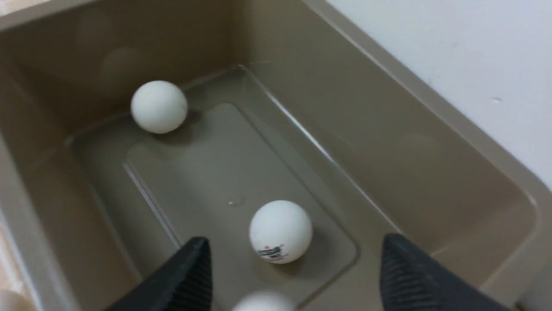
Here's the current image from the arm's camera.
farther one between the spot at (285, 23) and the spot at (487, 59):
The spot at (285, 23)
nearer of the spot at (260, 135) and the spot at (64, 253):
The spot at (64, 253)
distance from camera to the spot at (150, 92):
28.4 centimeters
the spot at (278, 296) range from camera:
24.7 centimeters
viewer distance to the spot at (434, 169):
24.0 centimeters
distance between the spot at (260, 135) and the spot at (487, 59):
17.1 centimeters
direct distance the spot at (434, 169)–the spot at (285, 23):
14.7 centimeters
